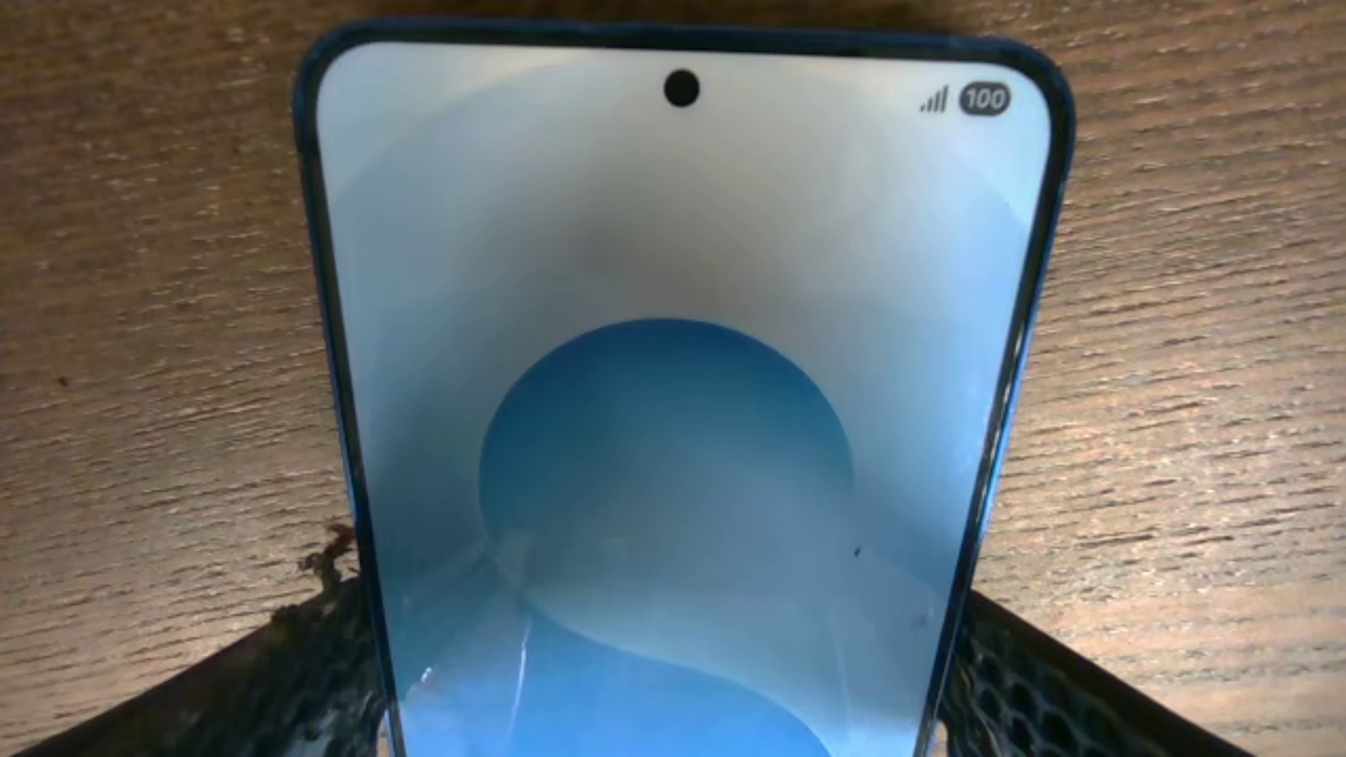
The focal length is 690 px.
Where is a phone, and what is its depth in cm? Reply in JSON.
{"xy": [684, 234], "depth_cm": 6.7}
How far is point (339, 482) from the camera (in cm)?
9.1
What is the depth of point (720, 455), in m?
0.08
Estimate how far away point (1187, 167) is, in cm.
7.6
